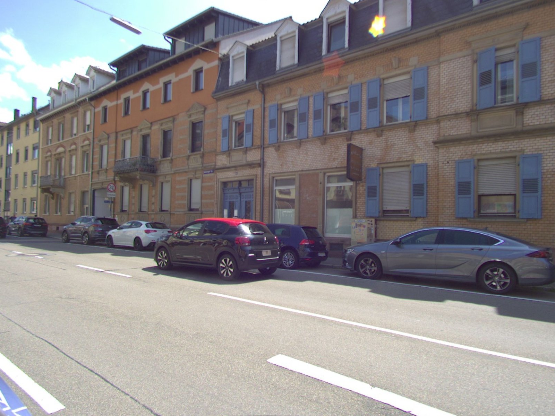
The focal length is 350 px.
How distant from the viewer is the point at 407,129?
1258 cm

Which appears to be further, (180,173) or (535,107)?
(180,173)

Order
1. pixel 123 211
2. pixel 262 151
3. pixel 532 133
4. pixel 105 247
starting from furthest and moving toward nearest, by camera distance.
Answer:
pixel 123 211, pixel 105 247, pixel 262 151, pixel 532 133

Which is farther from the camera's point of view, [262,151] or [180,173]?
[180,173]

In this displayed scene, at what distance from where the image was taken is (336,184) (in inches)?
564

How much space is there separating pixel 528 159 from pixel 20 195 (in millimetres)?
44501

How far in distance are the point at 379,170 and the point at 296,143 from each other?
399cm

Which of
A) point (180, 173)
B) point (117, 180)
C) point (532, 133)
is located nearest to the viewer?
point (532, 133)

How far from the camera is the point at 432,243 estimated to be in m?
8.38

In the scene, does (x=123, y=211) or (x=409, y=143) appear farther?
(x=123, y=211)

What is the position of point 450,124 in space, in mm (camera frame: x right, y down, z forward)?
(5706, -2681, 11645)

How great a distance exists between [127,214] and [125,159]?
13.0ft

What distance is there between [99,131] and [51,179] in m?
7.34

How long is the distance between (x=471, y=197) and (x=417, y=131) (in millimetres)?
2852

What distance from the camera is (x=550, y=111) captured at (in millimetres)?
10114

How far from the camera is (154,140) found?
22323mm

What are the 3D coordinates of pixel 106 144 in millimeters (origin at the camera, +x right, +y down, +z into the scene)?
(-13150, -4767, 26160)

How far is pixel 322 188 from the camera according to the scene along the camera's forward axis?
14605 millimetres

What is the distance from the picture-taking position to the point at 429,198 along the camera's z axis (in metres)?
12.1

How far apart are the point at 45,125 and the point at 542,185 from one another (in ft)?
128

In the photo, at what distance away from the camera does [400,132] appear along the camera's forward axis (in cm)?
1272

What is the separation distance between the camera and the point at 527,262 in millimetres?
7334

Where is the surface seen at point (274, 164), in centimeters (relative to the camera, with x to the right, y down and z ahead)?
(-14, -195, 1613)
